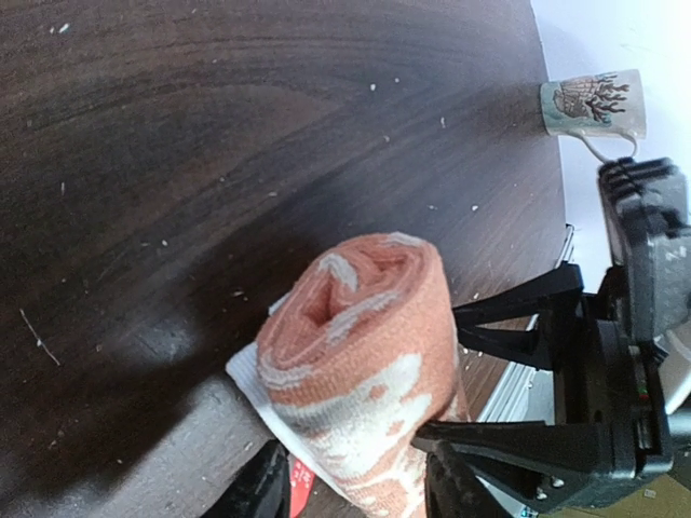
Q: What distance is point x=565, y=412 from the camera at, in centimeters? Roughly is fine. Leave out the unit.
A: 15
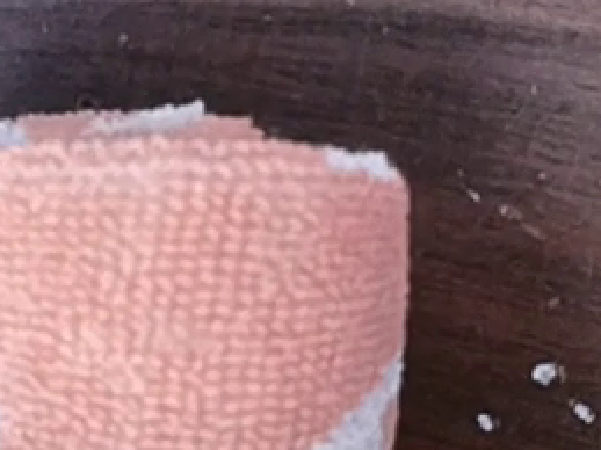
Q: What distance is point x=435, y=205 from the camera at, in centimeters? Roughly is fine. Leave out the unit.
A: 10
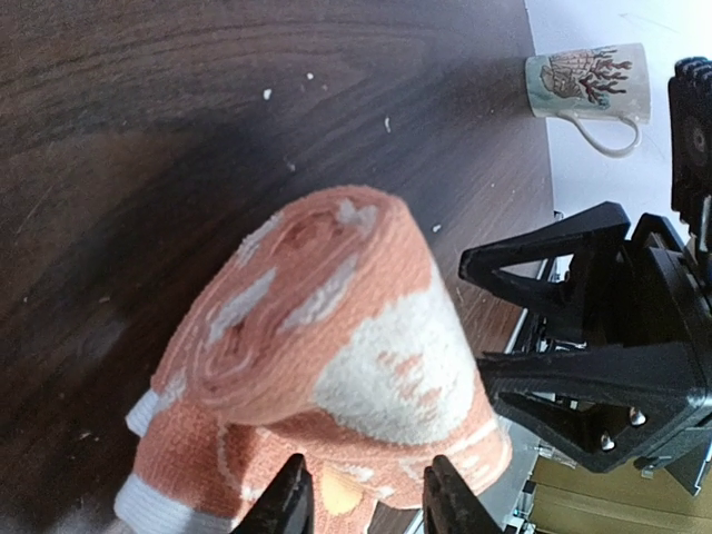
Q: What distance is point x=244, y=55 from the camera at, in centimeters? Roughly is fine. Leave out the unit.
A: 10
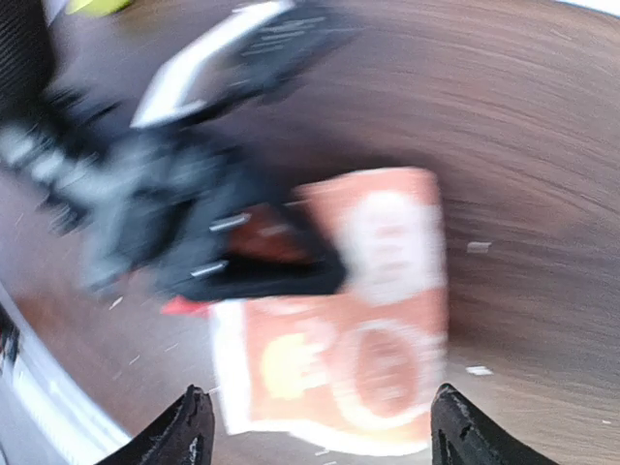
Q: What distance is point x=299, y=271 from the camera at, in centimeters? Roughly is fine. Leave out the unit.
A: 15
